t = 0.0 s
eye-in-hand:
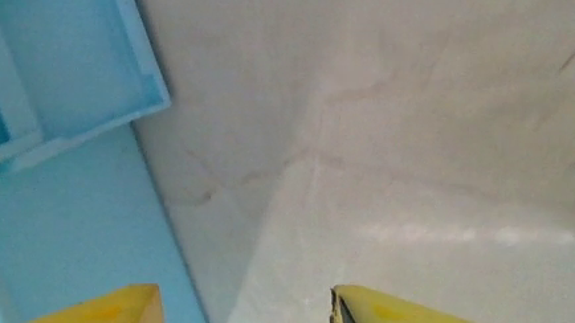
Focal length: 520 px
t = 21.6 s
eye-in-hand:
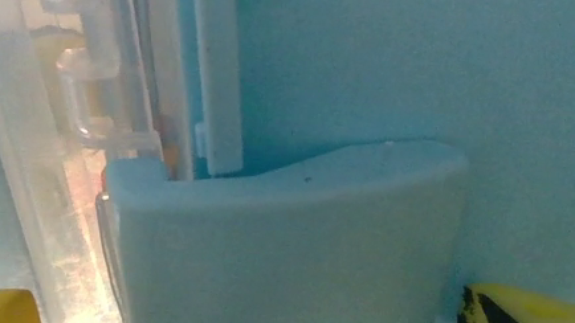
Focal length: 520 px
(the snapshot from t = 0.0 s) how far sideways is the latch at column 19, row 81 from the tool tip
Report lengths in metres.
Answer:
left by 0.057m
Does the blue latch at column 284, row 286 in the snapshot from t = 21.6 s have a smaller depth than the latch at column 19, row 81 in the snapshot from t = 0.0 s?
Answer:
yes
